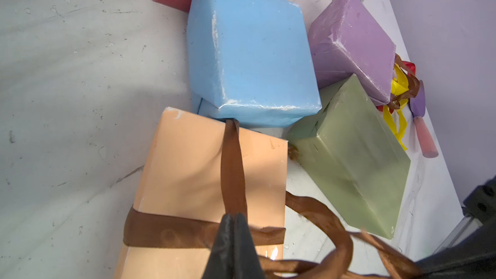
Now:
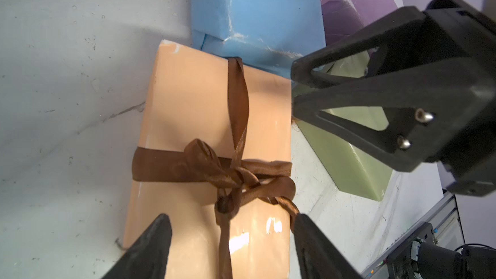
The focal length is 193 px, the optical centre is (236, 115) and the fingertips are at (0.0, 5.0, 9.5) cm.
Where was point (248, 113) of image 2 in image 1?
[242, 175]
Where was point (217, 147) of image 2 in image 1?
[208, 211]
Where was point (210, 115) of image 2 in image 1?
[205, 180]
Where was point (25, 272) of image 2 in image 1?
out of view
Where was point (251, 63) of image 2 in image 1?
[246, 121]
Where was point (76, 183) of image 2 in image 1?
[85, 252]
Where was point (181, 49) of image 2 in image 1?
[182, 115]
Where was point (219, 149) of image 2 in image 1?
[211, 213]
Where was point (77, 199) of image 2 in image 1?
[87, 268]
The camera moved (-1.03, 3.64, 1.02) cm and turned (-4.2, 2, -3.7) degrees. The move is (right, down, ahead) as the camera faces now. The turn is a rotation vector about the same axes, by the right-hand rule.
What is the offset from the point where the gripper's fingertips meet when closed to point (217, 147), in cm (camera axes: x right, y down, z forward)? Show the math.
Same point in image 1: (208, 211)
Lens distortion: small, but non-square pixels can throw off triangulation
Depth: about 14.7 cm
Right of the camera: about -1.4 cm
Down from the camera: about 2.2 cm
From the fingertips = (right, down, depth) - fingertips = (-1.4, 2.2, 14.7) - (0.0, 5.0, 9.5) = (-1.4, -2.8, 5.2) cm
Would closing now pinch that exact spot? no
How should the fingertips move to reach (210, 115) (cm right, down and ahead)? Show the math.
Same point in image 1: (205, 180)
Lens distortion: small, but non-square pixels can throw off triangulation
Depth: about 14.9 cm
Right of the camera = (x - centre x) * depth / focal length = (210 - 236) * 14.9 / 193 = -2.0 cm
Down from the camera = (y - centre y) * depth / focal length = (115 - 115) * 14.9 / 193 = 0.0 cm
From the fingertips = (right, down, depth) - fingertips = (-2.0, 0.0, 14.9) - (0.0, 5.0, 9.5) = (-2.0, -5.0, 5.4) cm
Would closing now pinch that exact spot? no
